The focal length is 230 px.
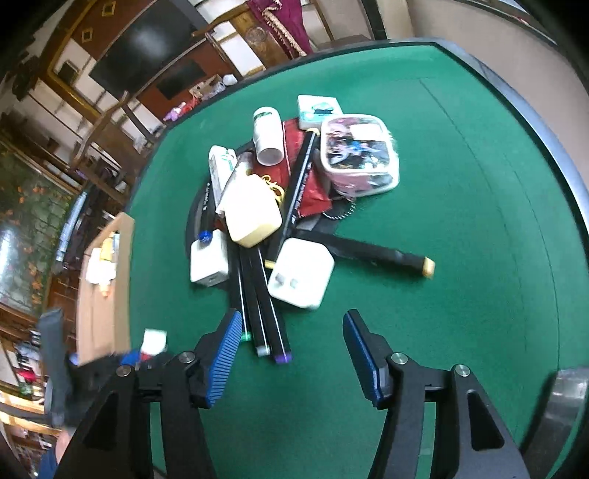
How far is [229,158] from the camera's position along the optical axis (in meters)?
0.283

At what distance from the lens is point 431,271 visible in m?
0.151

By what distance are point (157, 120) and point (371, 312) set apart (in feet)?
9.447

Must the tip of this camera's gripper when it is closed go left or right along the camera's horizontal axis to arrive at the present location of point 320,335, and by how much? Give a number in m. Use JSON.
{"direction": "right", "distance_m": 0.023}

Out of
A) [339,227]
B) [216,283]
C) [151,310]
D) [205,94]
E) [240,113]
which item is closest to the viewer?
[339,227]

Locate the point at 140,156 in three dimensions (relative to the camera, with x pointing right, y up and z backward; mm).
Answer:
(-705, 456, -815)

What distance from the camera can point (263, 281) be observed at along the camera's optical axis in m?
0.194

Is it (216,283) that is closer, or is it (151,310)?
(216,283)

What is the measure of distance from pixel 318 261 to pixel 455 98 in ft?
1.021

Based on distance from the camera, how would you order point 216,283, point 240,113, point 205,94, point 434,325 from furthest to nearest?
point 205,94 > point 240,113 > point 216,283 > point 434,325

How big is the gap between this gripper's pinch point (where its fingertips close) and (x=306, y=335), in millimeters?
60

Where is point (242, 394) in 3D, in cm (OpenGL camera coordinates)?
(-4.6, -13.2, -17.9)

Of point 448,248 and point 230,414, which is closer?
point 448,248

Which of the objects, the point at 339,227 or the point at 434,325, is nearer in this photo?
the point at 434,325

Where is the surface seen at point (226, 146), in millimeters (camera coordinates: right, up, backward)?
(-112, 184, -348)

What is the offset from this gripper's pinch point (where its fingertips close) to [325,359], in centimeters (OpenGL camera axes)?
(2.7, -4.7, -3.6)

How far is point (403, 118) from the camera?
0.220 metres

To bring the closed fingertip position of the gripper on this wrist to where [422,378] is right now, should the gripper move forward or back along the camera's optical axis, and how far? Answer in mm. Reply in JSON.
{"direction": "back", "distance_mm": 70}

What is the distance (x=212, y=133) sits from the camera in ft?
1.313

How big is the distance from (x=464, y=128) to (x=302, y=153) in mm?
207

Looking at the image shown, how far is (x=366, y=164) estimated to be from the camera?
180mm

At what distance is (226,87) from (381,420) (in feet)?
7.682

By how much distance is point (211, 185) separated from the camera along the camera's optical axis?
274 millimetres

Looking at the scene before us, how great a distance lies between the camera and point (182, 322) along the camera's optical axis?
0.790ft

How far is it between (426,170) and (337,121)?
108 millimetres

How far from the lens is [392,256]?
161 millimetres

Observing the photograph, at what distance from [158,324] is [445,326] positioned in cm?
32.5
